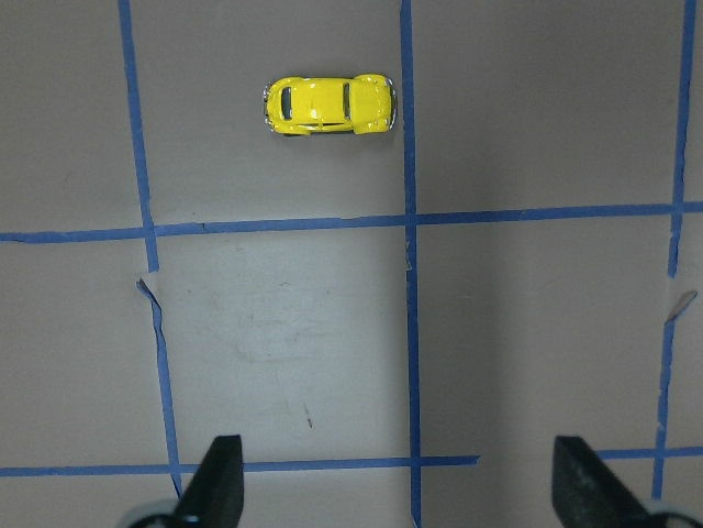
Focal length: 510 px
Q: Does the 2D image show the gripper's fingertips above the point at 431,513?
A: Yes.
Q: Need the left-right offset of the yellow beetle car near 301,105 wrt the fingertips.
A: Best guess: 2.3 in to the left.
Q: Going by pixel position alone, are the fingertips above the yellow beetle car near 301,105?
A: No.
